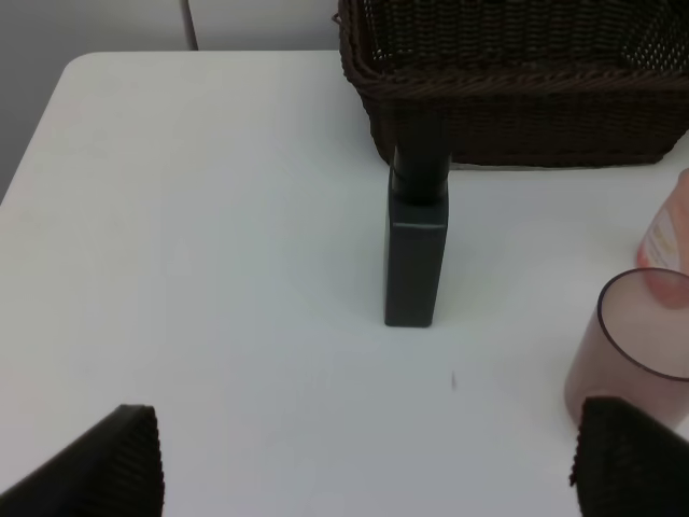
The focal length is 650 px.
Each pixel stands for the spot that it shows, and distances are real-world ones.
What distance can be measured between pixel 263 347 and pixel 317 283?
6.4 centimetres

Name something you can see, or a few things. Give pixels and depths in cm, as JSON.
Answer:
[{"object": "dark green pump bottle", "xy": [417, 242], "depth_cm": 37.0}, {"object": "pinkish cup", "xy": [636, 345], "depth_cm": 37.4}]

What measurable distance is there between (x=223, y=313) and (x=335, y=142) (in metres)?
0.20

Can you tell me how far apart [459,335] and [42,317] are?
11.33 inches

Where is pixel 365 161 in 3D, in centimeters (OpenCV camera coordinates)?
(1.9, -8.1, 55.8)

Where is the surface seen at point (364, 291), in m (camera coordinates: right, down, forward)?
(0.015, 0.026, 0.468)

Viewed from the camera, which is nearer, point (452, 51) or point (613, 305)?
point (613, 305)

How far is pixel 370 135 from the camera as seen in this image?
57.9cm

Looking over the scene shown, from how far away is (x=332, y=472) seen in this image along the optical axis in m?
0.38

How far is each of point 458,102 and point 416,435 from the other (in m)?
0.23

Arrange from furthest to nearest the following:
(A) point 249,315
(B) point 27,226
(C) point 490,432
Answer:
(B) point 27,226, (A) point 249,315, (C) point 490,432

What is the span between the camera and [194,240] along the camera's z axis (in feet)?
1.65

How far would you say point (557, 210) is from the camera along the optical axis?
51.5cm

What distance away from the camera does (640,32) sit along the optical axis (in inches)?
23.42

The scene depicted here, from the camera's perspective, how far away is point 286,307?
1.511 ft

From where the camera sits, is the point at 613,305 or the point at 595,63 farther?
the point at 595,63

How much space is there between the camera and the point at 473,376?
1.386ft

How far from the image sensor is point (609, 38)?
61.4cm
